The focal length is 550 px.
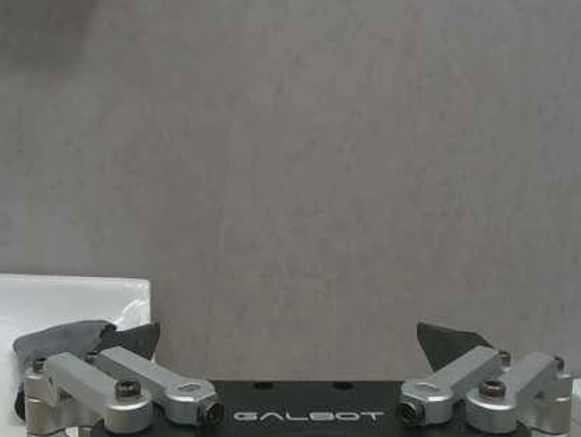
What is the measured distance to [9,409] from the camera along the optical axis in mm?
478

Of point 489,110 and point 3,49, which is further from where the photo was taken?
point 489,110

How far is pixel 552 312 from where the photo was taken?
89.0 centimetres

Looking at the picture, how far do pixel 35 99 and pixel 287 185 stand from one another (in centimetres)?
32.6

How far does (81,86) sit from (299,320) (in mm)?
422

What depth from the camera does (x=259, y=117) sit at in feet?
2.264

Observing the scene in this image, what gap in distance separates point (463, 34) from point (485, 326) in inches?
17.45

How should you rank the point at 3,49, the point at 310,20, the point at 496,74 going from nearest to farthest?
the point at 3,49
the point at 310,20
the point at 496,74

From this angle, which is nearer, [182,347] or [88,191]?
[88,191]

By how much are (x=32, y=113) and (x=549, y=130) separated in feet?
2.353

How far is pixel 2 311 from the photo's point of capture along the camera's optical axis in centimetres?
60.3

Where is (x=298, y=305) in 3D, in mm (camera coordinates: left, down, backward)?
(-10, 122, -763)

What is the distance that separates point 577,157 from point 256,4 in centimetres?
54.3

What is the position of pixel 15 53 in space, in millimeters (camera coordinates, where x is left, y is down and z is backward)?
(310, -187, -588)

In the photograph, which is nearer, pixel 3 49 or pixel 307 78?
pixel 3 49

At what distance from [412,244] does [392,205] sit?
6.8cm

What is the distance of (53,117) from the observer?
24.20 inches

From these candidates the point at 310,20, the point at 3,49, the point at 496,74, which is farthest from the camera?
the point at 496,74

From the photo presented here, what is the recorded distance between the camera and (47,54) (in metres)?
0.599

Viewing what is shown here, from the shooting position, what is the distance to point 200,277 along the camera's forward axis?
2.338 feet

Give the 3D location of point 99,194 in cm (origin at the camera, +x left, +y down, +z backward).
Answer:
(23.4, -3.0, -64.9)

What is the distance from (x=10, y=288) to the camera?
2.002 ft

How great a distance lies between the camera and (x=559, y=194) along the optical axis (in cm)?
84.8
